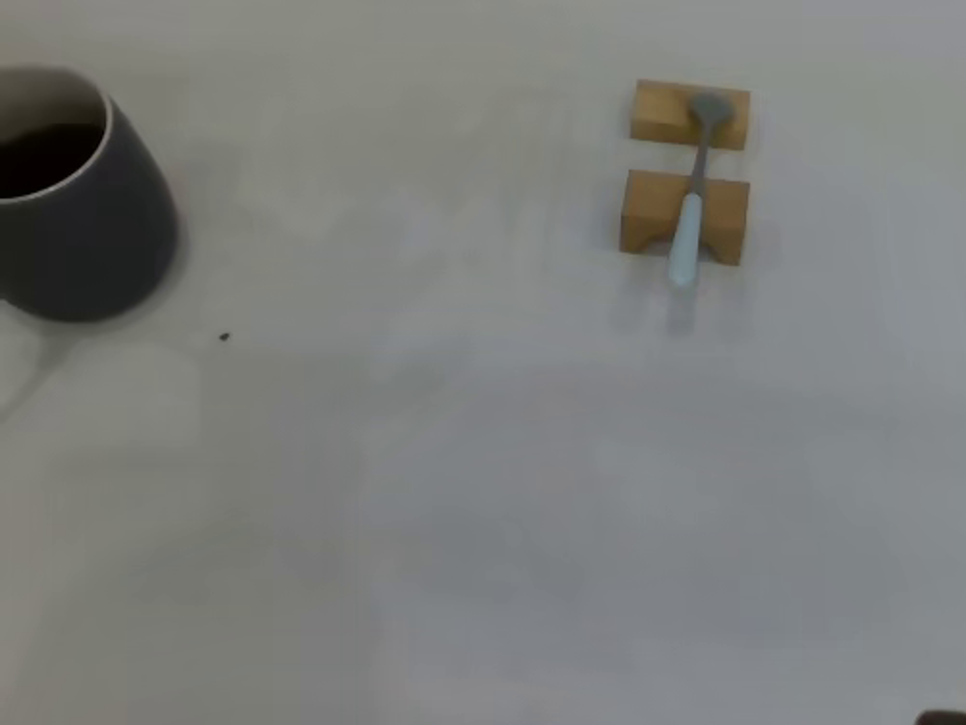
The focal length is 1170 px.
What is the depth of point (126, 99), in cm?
62.1
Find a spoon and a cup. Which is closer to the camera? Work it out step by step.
Spoon: pixel (683, 222), depth ≈ 55.1 cm
Cup: pixel (78, 213), depth ≈ 49.2 cm
Compare the depths: 49.2 < 55.1
Closer: cup
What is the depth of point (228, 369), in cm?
54.5
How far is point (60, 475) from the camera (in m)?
0.516
